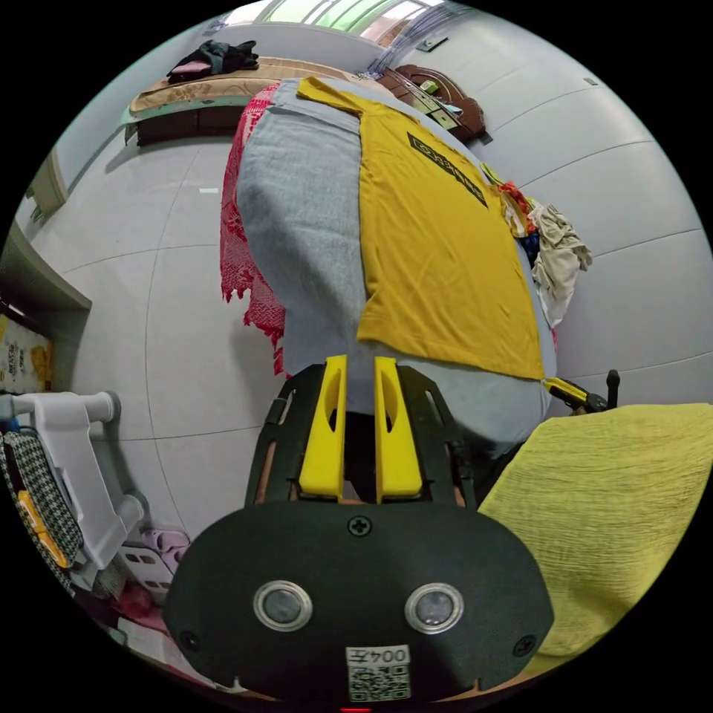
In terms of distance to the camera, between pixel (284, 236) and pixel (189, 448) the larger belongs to pixel (189, 448).
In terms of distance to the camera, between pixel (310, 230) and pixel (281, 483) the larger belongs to pixel (310, 230).
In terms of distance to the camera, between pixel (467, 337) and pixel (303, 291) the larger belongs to pixel (467, 337).
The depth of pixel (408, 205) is 240 mm.
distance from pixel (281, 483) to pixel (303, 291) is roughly 175 mm
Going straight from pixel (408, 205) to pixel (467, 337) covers 202 mm.
